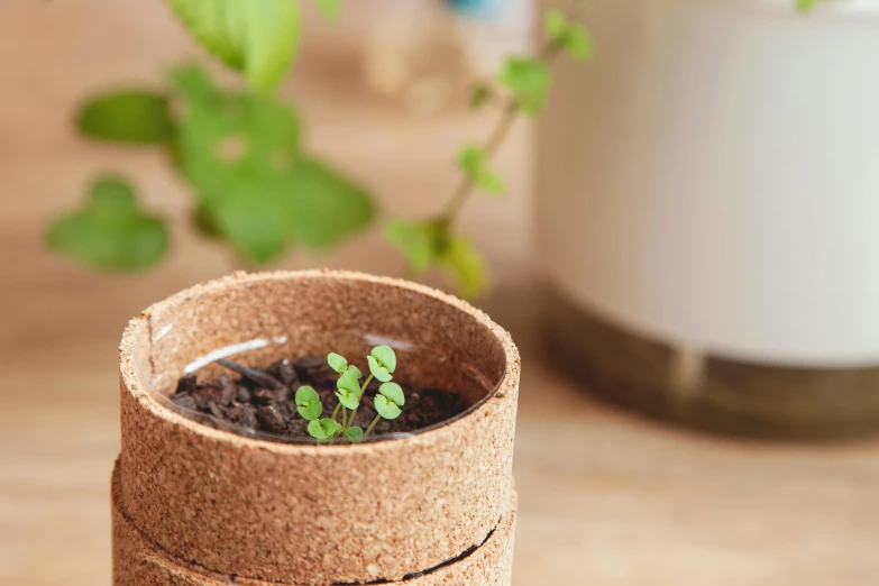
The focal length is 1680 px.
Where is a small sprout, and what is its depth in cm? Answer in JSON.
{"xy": [353, 396], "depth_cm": 28.2}
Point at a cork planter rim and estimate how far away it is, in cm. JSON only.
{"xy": [314, 479], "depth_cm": 25.9}
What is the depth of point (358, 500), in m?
0.261
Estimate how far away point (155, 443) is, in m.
0.267
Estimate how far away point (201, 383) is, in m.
0.296
